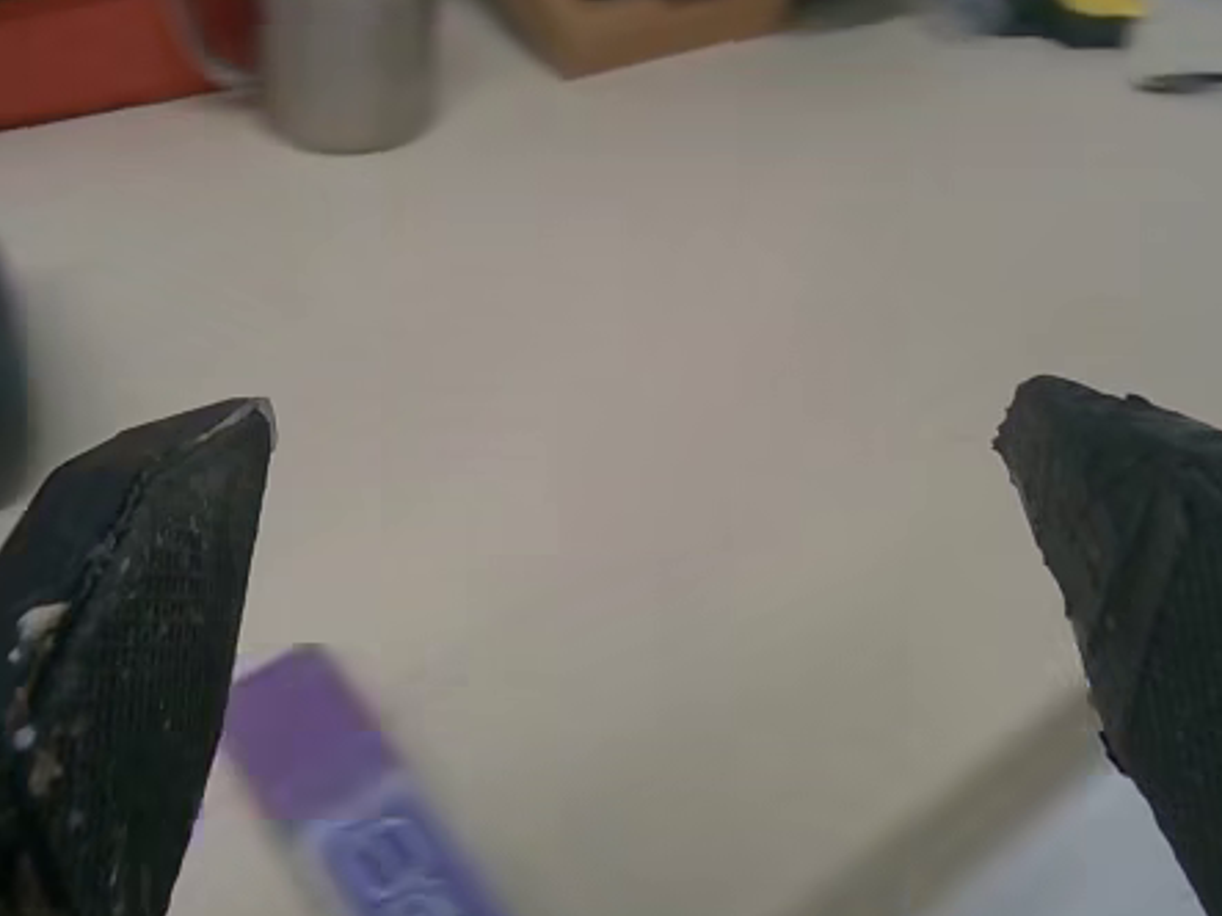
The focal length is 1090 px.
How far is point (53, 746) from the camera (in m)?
0.060
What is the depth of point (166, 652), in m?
0.075
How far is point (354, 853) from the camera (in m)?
0.201
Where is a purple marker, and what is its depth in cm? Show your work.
Location: (326, 776)
Endpoints: (326, 890), (432, 816)
Span in pixels = sqrt((432 - 326)**2 + (890 - 816)**2) = 129 px
True span ~ 2.3 cm
Distance from the camera = focal length * true span / span in pixels = 1090 * 2.3 / 129 = 19.4 cm
